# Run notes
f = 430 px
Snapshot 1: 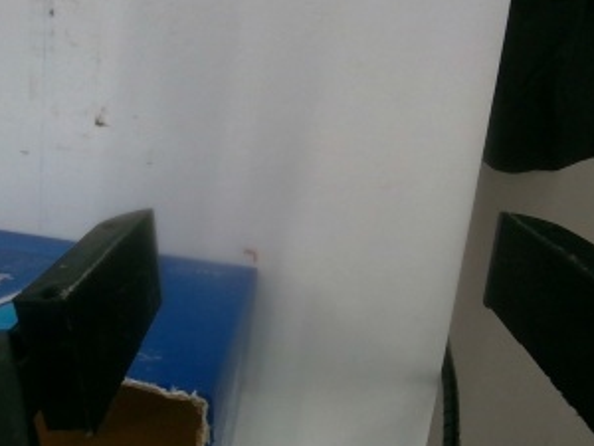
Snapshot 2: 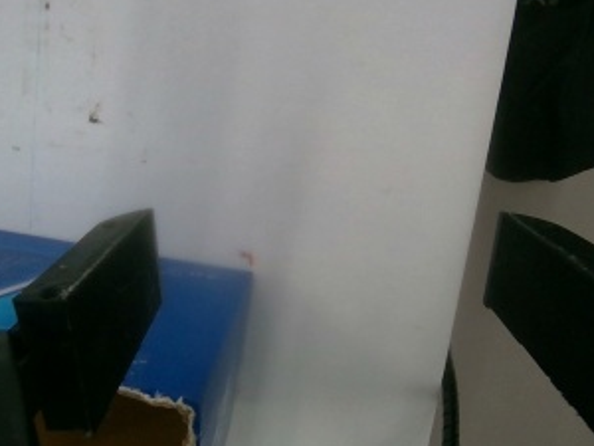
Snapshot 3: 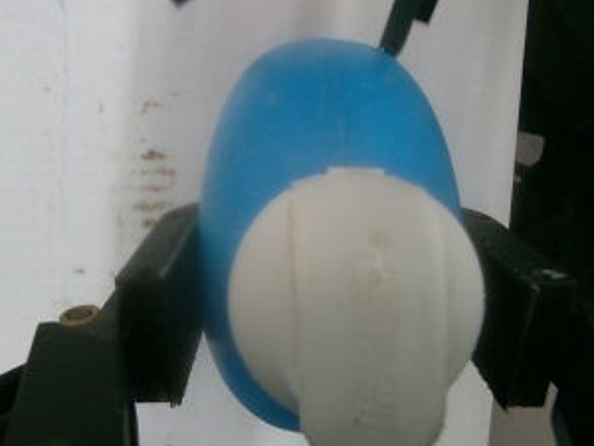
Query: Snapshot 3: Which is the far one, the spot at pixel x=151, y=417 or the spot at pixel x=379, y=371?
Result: The spot at pixel x=151, y=417
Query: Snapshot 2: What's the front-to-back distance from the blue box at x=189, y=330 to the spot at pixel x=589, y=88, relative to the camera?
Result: 174 millimetres
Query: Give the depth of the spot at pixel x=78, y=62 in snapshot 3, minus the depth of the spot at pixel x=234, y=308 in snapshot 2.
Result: 59 millimetres
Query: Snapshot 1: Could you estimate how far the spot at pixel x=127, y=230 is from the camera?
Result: 93 millimetres
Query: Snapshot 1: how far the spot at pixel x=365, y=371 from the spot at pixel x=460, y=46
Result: 229 millimetres
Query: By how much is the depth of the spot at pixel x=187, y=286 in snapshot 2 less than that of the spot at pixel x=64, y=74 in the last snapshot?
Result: 39 millimetres
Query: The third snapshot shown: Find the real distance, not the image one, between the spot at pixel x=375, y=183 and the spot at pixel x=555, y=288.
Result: 37 millimetres
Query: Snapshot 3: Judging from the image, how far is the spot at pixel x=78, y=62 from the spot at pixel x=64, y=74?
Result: 12 millimetres
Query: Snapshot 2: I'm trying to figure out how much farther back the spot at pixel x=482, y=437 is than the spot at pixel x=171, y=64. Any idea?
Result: 735 millimetres
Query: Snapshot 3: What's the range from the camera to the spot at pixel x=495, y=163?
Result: 285 millimetres
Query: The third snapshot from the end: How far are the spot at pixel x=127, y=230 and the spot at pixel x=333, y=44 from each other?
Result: 226 millimetres
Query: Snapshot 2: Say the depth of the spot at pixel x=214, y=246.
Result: 288 millimetres
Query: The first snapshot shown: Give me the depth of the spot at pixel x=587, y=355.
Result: 77 millimetres
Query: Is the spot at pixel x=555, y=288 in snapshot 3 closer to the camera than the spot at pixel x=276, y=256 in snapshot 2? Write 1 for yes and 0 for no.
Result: 1
